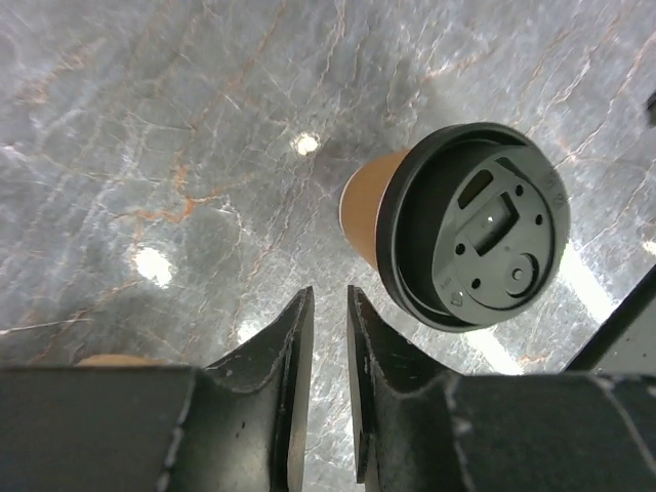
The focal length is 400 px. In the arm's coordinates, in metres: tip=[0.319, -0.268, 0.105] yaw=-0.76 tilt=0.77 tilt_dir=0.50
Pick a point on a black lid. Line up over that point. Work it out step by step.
Black lid: pixel (473, 230)
Going straight down, the gripper lands at: (286, 255)
Error right in the picture ≈ 0.053 m
Error up in the picture ≈ 0.024 m
Picture right, in the arm's axes = (cos(yaw), sin(yaw)) = (cos(-0.76), sin(-0.76)) = (0.725, -0.689)
Picture up, in the arm's axes = (-sin(yaw), cos(yaw)) = (0.689, 0.725)
Move = error right × picture right + error up × picture up = 0.053 × (0.725, -0.689) + 0.024 × (0.689, 0.725) = (0.055, -0.019) m
Target = tip + move = (0.319, -0.268) + (0.055, -0.019) = (0.374, -0.287) m
Length of the move = √(0.055² + (-0.019)²) = 0.058 m
Lined up already (within 0.02 m)? 0.058 ≥ 0.02, so no
